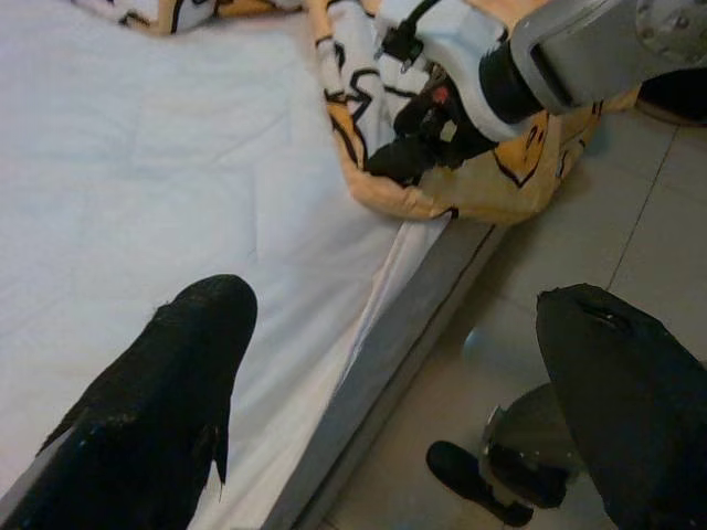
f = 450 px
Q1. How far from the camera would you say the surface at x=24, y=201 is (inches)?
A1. ~11.7 in

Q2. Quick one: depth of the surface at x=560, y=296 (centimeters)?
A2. ~9.2 cm

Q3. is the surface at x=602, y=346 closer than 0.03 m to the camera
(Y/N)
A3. N

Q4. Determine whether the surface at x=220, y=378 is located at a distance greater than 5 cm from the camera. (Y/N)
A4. Y

